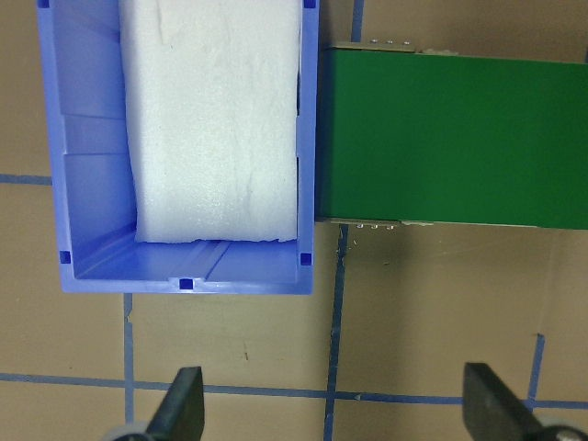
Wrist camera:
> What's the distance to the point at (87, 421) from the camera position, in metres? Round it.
Depth: 0.52m.
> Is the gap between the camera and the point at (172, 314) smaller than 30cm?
nope
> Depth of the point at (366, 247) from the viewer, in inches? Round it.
Close to 19in.
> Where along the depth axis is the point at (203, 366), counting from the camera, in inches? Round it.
It's about 20in away.
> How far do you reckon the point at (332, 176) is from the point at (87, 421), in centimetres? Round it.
Somewhere around 42cm.
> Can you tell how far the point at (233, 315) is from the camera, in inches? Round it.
The camera is 19in from the point at (233, 315).
